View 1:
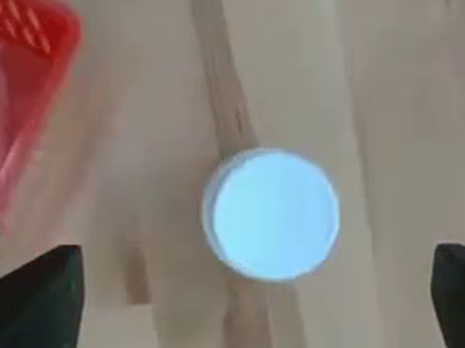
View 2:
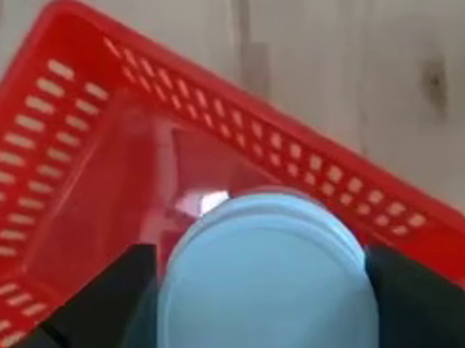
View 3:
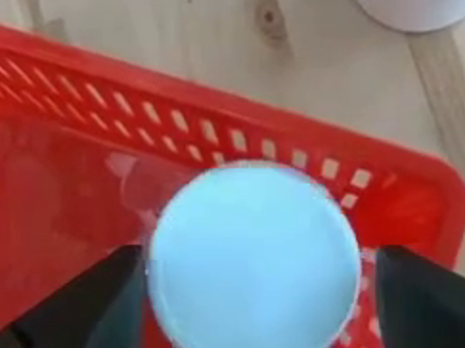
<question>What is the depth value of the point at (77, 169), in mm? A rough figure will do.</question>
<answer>I'd estimate 184 millimetres.</answer>
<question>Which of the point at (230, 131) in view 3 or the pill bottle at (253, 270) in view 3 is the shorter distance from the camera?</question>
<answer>Going with the pill bottle at (253, 270) in view 3.</answer>
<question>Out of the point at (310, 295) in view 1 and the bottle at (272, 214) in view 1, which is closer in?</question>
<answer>Going with the bottle at (272, 214) in view 1.</answer>
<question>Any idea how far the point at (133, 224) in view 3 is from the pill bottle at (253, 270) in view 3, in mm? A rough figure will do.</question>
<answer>85 millimetres</answer>
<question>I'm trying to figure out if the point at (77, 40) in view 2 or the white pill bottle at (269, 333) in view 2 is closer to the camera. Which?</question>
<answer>It's the white pill bottle at (269, 333) in view 2.</answer>
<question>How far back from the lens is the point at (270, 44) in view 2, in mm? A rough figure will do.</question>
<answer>It's roughly 243 millimetres from the lens.</answer>
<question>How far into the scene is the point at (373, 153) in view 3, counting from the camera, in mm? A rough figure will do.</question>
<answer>121 millimetres.</answer>
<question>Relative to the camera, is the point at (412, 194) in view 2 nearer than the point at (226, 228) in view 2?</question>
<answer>no</answer>
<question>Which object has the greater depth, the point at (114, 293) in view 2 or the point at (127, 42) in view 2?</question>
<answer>The point at (127, 42) in view 2 is the more distant one.</answer>
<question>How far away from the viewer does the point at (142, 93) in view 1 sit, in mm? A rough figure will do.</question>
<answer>I'd estimate 240 millimetres.</answer>
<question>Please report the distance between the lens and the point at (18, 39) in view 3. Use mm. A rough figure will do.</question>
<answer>Maybe 131 millimetres.</answer>
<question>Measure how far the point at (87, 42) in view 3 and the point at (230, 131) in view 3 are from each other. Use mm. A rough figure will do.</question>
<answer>approx 77 millimetres</answer>
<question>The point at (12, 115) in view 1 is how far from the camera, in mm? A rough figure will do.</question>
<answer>That's 234 millimetres.</answer>
